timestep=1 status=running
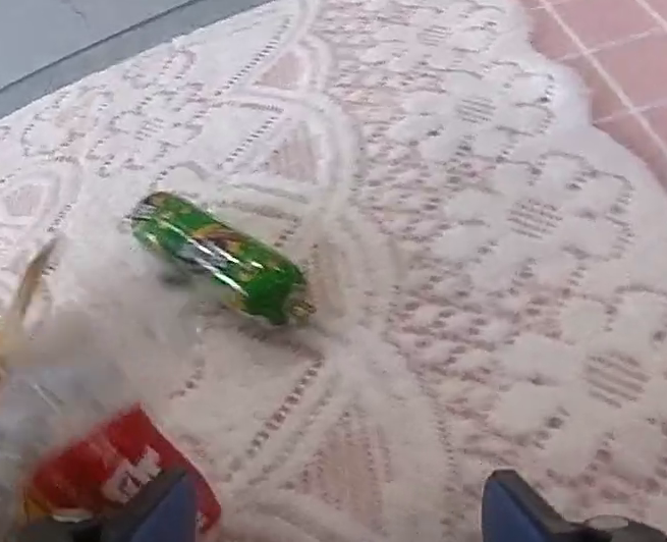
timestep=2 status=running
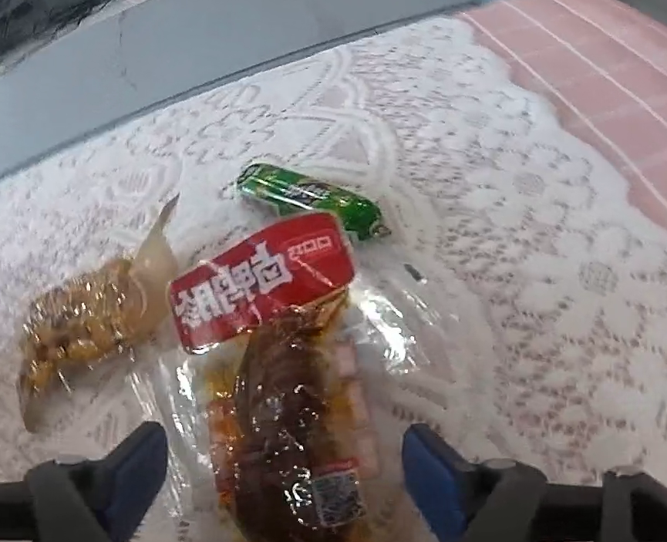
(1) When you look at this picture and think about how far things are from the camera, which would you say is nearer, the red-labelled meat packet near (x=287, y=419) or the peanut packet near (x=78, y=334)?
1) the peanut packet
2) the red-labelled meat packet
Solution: 2
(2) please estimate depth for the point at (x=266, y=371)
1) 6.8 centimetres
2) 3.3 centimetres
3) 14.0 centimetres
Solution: 3
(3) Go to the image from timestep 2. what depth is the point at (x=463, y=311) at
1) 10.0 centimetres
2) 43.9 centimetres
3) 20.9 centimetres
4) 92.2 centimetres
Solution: 3
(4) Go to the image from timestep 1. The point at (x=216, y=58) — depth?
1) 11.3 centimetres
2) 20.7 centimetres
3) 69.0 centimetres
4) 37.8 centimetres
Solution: 4
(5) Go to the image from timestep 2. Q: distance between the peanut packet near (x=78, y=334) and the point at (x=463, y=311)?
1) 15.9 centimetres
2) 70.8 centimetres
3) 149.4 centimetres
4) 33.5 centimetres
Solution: 1
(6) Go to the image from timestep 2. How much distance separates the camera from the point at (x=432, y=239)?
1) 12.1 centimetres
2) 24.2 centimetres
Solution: 2
